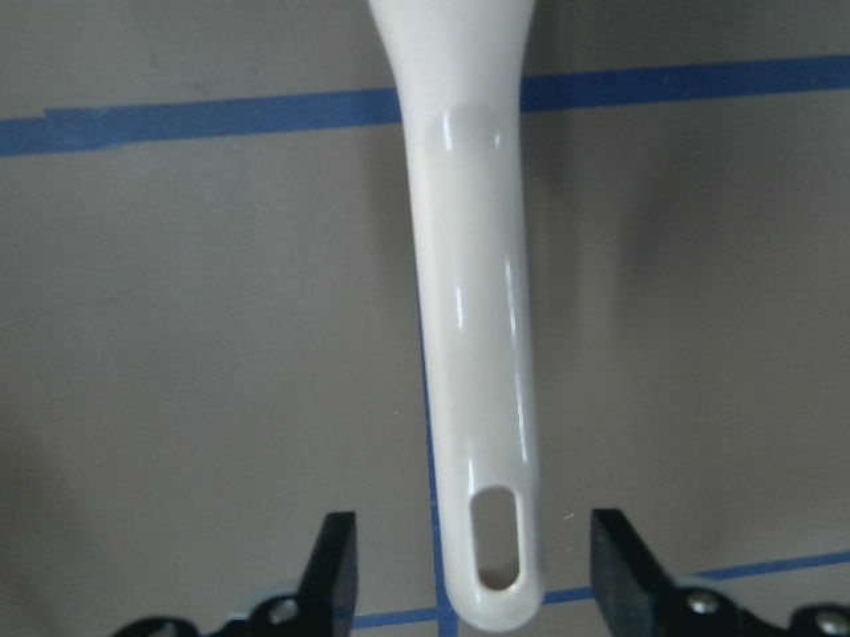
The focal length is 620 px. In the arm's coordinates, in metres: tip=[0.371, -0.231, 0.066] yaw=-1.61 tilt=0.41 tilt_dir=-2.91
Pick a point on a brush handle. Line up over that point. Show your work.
Brush handle: at (456, 49)
Where the gripper would land: (473, 542)
Error right in the picture ≈ -0.003 m
Error up in the picture ≈ 0.117 m
Picture right, in the arm's axes = (cos(yaw), sin(yaw)) = (cos(-1.61), sin(-1.61)) = (-0.039, -0.999)
Picture up, in the arm's axes = (-sin(yaw), cos(yaw)) = (0.999, -0.039)
Move = error right * picture right + error up * picture up = -0.003 * (-0.039, -0.999) + 0.117 * (0.999, -0.039) = (0.117, -0.002) m
New position = tip + move = (0.371, -0.231) + (0.117, -0.002) = (0.488, -0.233) m
Distance to move = sqrt(0.117^2 + (-0.002)^2) = 0.117 m
Lined up already (within 0.02 m)? 0.117 >= 0.02, so no
